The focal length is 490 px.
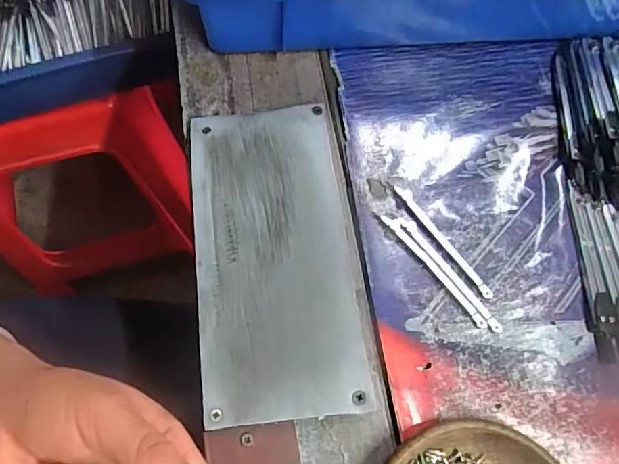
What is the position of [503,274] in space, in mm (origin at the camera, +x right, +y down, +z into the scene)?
(123, 27, 313)

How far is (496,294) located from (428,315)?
46 millimetres

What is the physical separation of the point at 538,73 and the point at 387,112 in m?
0.12

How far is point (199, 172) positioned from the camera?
31.9 centimetres

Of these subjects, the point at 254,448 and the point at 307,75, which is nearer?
the point at 254,448

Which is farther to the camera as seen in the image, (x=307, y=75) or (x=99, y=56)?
(x=99, y=56)

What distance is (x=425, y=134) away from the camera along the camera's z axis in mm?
349

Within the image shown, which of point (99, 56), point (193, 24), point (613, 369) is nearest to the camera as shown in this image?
point (613, 369)

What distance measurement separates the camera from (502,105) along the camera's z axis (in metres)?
0.36

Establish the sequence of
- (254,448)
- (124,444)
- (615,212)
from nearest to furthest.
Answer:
(124,444) < (254,448) < (615,212)

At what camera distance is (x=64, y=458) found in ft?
0.70

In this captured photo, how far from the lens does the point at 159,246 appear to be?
0.81m

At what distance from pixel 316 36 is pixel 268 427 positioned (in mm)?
259

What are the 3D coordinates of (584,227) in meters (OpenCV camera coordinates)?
(0.180, -0.003, 0.326)

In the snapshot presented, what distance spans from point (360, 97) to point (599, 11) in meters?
0.19

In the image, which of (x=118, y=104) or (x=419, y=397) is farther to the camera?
(x=118, y=104)

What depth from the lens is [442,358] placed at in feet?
0.95

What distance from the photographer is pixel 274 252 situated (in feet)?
0.99

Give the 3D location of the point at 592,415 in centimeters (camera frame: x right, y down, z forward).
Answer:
(16.2, 10.5, 28.6)

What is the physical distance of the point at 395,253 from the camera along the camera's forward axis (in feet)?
1.03

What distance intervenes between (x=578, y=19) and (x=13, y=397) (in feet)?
1.42

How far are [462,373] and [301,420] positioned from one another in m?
0.10

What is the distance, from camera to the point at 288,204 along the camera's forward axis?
12.30 inches
